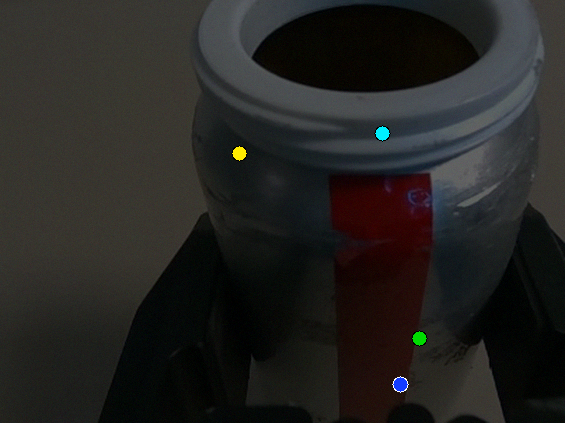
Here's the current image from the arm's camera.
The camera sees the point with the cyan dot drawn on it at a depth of 2.5 inches.
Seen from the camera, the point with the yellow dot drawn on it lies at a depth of 2.8 inches.
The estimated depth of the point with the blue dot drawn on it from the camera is 3.6 inches.
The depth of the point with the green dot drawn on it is 3.3 inches.
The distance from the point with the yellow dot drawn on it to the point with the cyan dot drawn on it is 0.8 inches.
